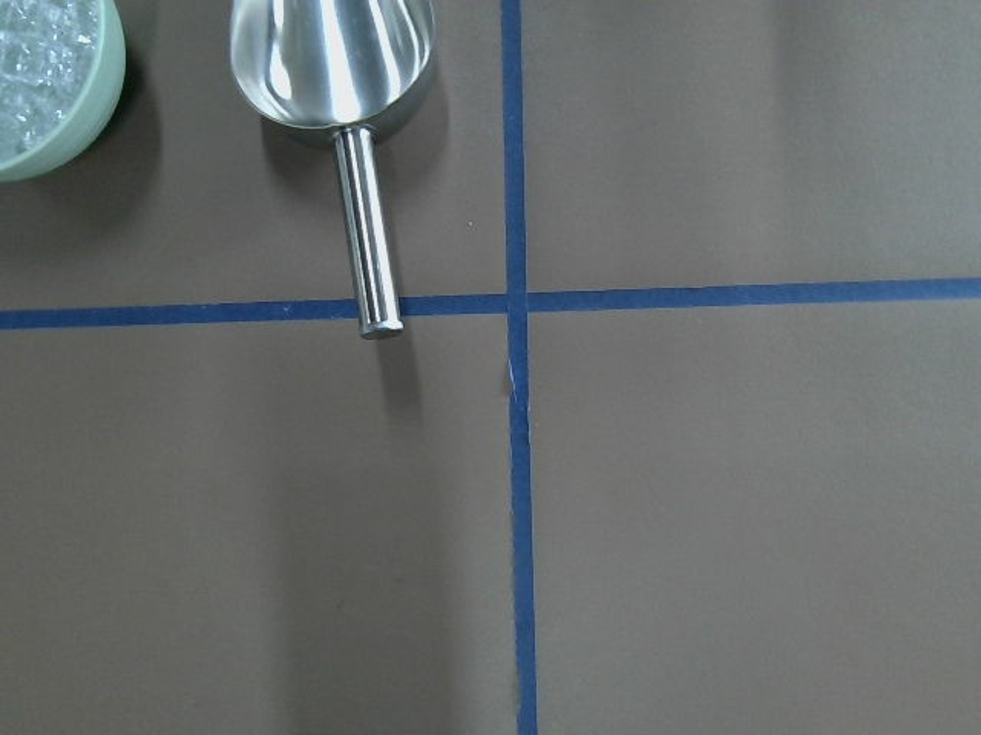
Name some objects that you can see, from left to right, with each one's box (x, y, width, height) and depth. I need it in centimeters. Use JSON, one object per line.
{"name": "light green bowl", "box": [0, 0, 126, 182], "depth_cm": 32.6}
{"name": "clear ice cube", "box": [0, 0, 98, 161], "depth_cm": 33.7}
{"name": "metal ice scoop", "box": [230, 0, 204, 338], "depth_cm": 34.0}

